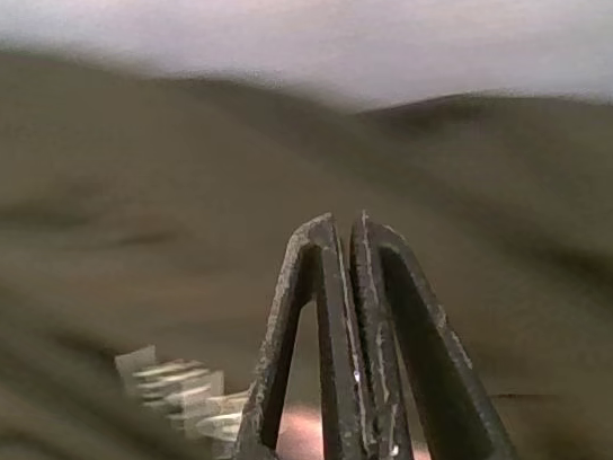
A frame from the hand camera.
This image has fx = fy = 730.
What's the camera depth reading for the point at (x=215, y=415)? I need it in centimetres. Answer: Its depth is about 21.3 centimetres.
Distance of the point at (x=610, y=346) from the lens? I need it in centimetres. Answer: Its depth is about 14.2 centimetres.
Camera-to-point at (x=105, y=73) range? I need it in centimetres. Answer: Roughly 20.7 centimetres.
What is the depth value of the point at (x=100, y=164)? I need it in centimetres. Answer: Around 20.8 centimetres.
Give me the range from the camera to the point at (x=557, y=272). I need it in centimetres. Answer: Maybe 14.6 centimetres.
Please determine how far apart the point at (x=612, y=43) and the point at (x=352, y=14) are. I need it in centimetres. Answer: About 6.4 centimetres, straight-line.
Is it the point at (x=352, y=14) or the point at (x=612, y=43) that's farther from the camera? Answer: Probably the point at (x=352, y=14).
